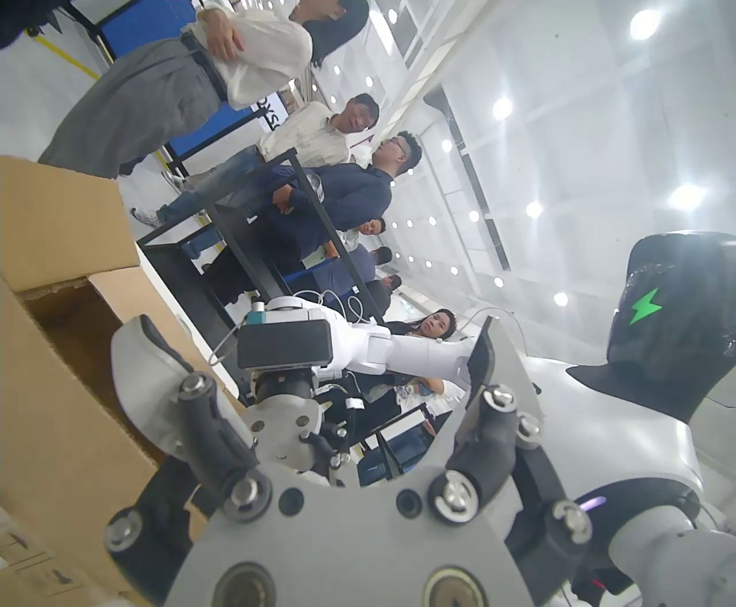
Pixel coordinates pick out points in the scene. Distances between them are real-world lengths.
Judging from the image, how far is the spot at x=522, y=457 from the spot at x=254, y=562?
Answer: 7.2 centimetres
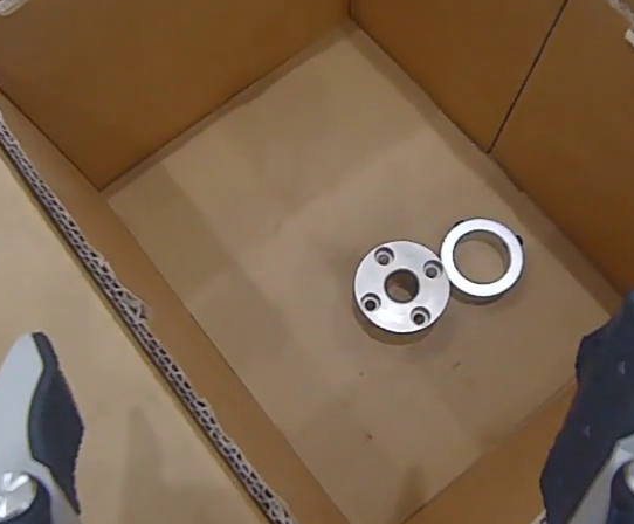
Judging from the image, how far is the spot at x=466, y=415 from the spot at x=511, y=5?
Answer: 22.3 centimetres
